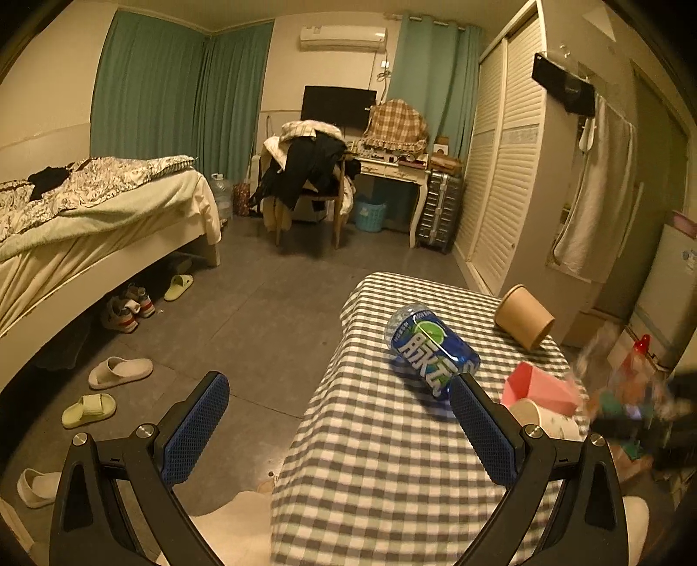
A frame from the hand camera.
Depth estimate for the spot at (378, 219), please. approximately 2.48 metres
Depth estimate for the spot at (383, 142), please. approximately 2.14 metres
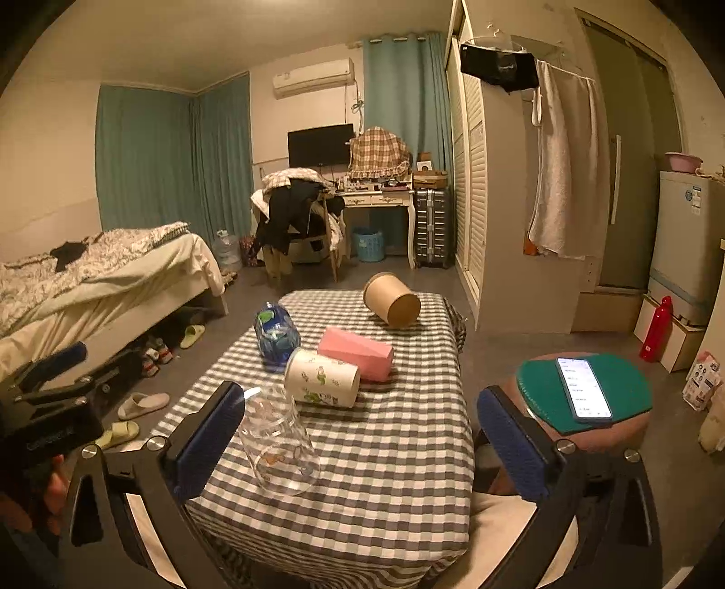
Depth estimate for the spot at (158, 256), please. approximately 1.18 metres
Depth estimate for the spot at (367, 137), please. approximately 2.44 metres
